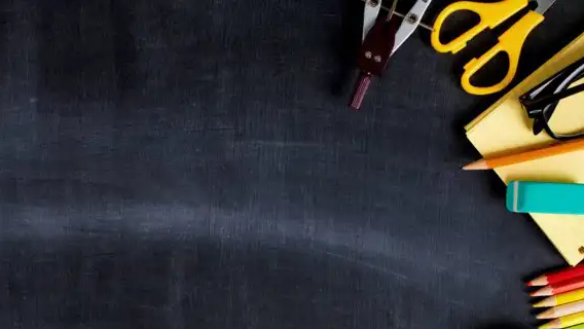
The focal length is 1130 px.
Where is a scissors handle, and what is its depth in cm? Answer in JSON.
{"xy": [507, 47], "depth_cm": 65.2}
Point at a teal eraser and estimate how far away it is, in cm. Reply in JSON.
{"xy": [551, 197], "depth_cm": 65.1}
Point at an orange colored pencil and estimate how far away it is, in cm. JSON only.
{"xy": [556, 148], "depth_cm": 65.0}
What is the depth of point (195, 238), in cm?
67.3
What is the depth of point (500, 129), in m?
0.66
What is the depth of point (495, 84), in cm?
66.1
